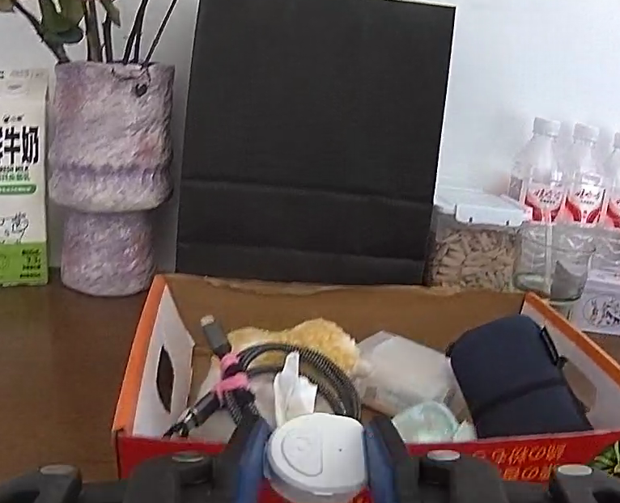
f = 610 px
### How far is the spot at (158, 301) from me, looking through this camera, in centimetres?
43.7 cm

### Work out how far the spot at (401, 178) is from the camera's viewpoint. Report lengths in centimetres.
59.3 cm

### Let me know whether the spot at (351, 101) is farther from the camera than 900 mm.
no

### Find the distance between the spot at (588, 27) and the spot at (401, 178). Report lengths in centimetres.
34.6 cm

